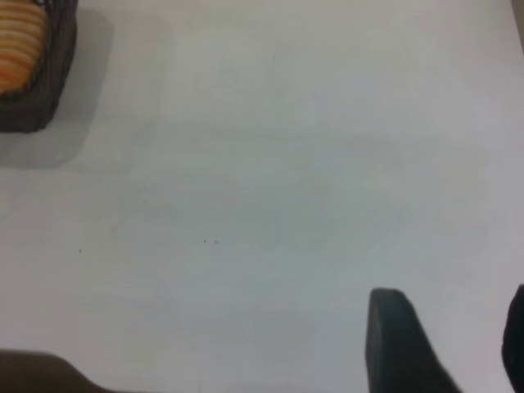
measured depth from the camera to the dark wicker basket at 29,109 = 0.41 m.
